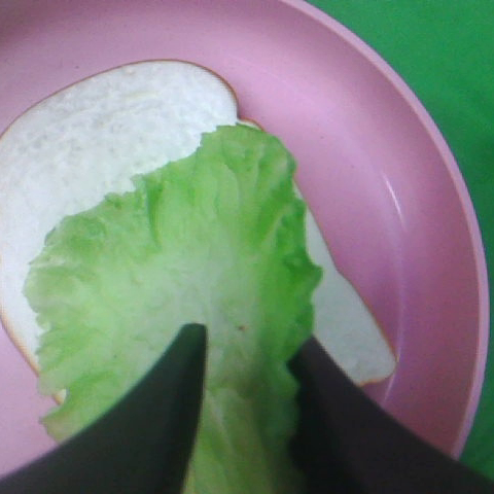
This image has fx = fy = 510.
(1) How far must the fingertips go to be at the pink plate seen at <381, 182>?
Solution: 9.2 cm
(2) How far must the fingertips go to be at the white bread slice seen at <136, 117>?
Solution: 8.7 cm
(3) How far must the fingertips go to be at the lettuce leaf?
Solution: 2.9 cm
